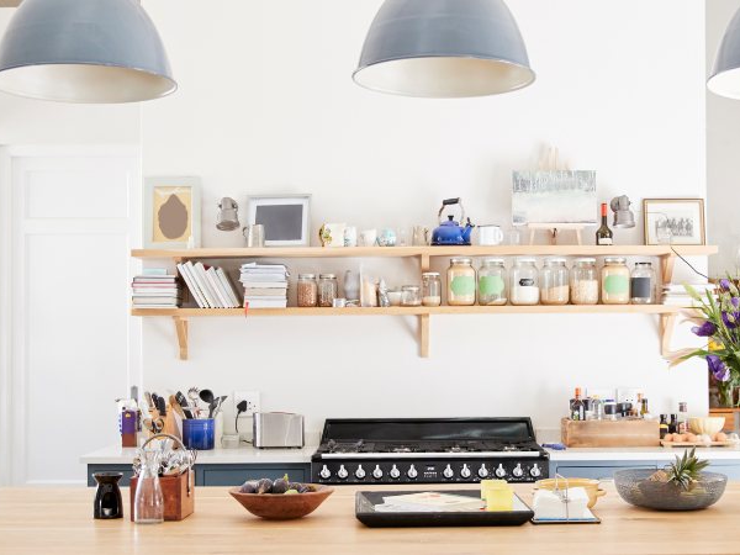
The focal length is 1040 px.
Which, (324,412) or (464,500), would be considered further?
(324,412)

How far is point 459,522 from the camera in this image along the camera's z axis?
2716mm

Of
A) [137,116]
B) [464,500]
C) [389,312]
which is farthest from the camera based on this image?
[137,116]

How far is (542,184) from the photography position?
5.28 meters

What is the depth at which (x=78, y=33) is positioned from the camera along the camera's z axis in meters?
2.52

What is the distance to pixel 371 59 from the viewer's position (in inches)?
104

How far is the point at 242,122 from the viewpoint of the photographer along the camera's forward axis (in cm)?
545

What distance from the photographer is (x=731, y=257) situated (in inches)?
295

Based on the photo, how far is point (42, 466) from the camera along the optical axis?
6.23m

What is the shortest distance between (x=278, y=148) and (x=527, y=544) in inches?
131

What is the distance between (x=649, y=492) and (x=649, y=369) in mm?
2589

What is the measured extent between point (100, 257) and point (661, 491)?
13.9 ft

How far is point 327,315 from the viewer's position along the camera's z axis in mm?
5145

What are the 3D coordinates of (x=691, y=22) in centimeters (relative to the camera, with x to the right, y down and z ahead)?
(169, -134, 550)

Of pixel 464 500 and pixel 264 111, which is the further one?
pixel 264 111

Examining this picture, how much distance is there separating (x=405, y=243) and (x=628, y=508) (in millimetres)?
2603

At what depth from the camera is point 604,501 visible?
309 centimetres

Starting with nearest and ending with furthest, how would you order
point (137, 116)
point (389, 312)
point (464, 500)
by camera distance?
point (464, 500) < point (389, 312) < point (137, 116)

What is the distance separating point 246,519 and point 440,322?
8.94ft

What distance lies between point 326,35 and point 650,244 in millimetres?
2010

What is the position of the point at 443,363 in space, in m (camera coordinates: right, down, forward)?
(0.38, 0.44, 5.39)

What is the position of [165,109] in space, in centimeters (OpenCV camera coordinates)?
(-108, -89, 543)
